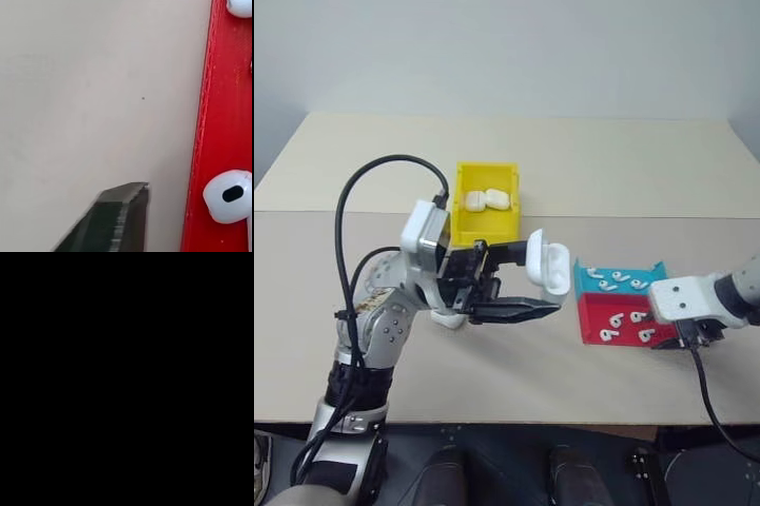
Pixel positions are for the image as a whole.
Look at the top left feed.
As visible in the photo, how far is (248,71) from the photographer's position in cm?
12.4

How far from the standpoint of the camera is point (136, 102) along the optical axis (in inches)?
5.05

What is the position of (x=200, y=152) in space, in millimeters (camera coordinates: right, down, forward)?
(22, 8, 123)

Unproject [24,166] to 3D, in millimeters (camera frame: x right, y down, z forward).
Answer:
(-30, 12, 131)

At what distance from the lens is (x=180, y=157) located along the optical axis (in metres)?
0.128

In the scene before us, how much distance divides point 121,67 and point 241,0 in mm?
39

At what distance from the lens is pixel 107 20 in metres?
0.126

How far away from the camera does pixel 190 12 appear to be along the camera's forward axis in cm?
12.5

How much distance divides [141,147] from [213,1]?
4.7 centimetres

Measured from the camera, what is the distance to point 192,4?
0.408 feet

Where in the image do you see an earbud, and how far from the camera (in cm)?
(236, 203), 11.8 cm

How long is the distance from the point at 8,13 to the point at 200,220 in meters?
0.081

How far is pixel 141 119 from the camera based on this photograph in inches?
5.05

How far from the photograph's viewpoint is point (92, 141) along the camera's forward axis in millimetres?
130

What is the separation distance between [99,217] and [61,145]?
5.4cm
